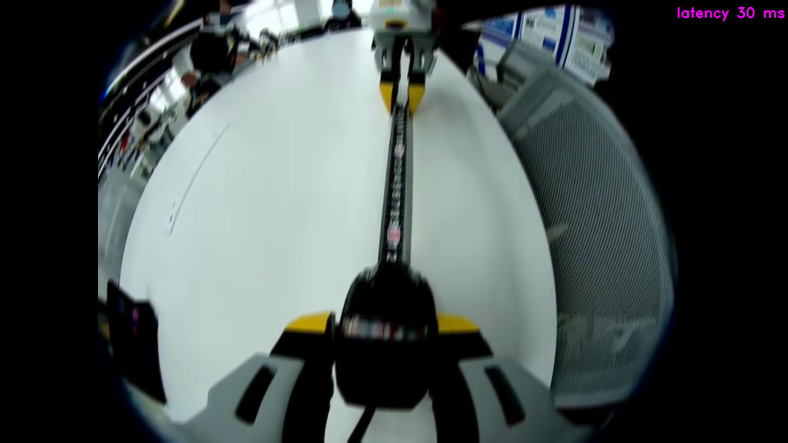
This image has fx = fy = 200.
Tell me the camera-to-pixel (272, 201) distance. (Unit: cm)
20.1
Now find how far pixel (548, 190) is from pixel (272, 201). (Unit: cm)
35.8
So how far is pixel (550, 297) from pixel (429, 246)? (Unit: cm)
15.5
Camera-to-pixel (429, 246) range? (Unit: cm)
17.5
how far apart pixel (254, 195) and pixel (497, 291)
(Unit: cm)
29.8
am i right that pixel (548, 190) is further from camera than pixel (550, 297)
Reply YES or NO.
YES
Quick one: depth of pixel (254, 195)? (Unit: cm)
20.8
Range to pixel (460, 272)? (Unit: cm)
16.4
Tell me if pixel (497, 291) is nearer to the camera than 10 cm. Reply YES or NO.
NO
